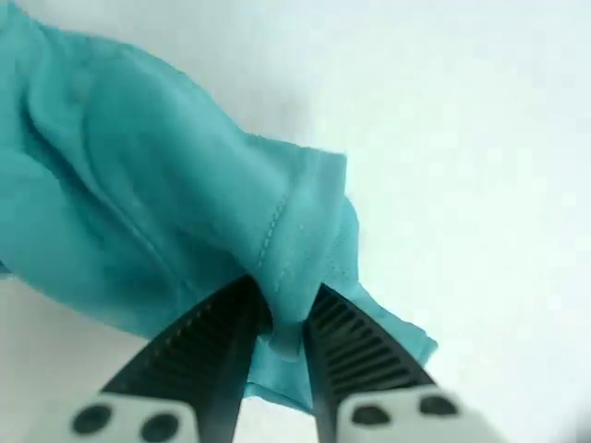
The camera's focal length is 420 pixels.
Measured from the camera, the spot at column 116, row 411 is 7.2 centimeters away.
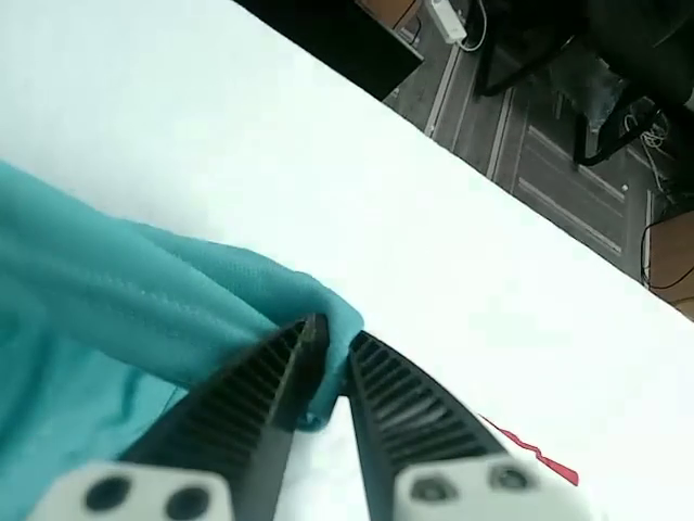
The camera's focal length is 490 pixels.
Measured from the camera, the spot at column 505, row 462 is 7.8 centimeters away.
